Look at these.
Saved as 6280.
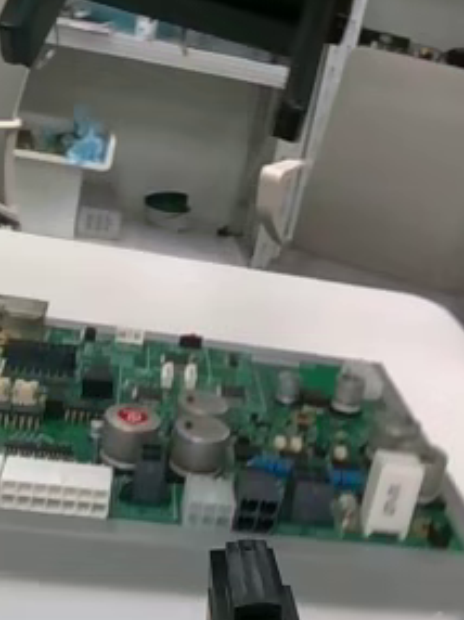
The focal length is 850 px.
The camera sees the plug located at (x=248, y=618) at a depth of 11.9 centimetres.
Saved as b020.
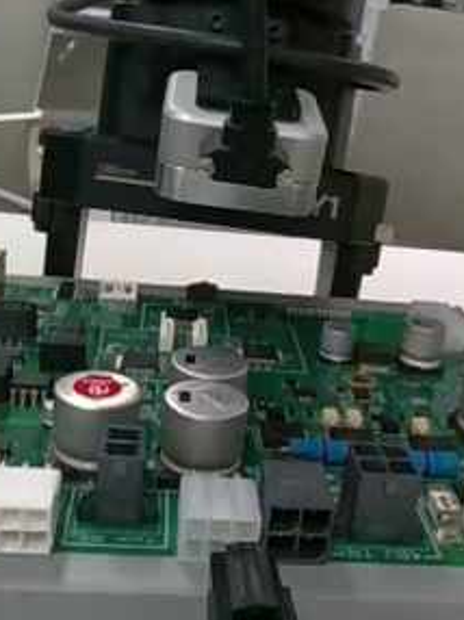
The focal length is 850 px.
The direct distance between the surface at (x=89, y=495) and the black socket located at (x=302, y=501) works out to 4.4 centimetres.
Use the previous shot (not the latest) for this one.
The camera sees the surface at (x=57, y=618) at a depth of 25.2 centimetres.
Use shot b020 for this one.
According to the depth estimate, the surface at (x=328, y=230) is 28.3 centimetres from the camera.
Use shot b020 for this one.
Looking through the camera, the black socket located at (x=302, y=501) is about 15.8 centimetres away.
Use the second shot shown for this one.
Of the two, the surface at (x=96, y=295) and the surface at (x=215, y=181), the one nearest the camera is the surface at (x=215, y=181).
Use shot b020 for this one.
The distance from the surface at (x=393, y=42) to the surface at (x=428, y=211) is 36.5 centimetres.
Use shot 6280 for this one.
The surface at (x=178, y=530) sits 25.3 centimetres from the camera.
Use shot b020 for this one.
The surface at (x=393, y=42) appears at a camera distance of 179.0 centimetres.
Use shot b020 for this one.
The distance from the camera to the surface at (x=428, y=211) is 179.7 centimetres.
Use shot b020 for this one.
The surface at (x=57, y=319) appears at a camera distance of 26.1 centimetres.
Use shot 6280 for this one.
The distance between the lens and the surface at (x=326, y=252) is 191.6 centimetres.
